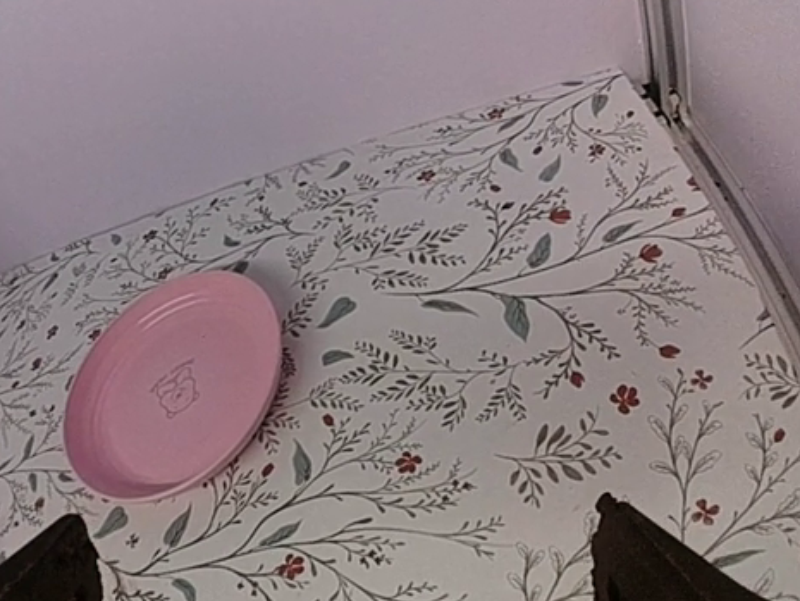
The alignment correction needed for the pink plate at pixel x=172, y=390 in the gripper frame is 4.9 inches left and 7.4 inches down.
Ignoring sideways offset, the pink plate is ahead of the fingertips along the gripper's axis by 10.9 inches.
